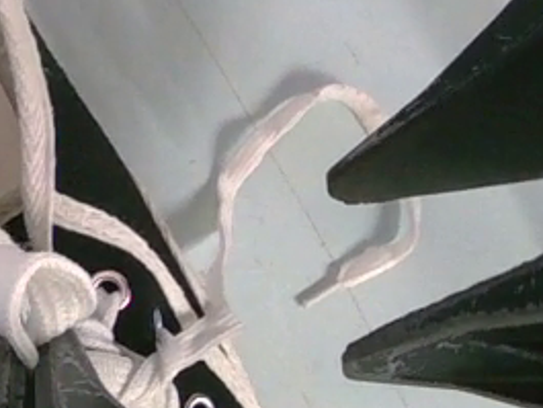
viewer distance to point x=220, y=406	205 mm.
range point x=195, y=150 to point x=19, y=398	195 mm.
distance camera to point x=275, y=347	293 mm.
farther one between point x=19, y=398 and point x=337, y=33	Point x=337, y=33.
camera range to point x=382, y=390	320 mm.
